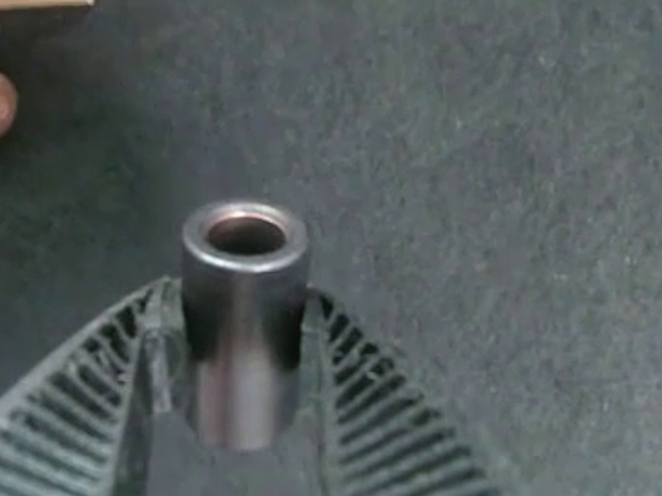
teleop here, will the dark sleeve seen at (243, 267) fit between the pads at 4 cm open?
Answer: Yes.
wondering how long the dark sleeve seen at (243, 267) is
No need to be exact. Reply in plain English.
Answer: A ruler laid along the dark sleeve seen at (243, 267) would read about 4 cm.
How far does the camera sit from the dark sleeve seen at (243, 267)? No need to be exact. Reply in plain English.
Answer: Measured from the camera, the dark sleeve seen at (243, 267) is 12 cm away.
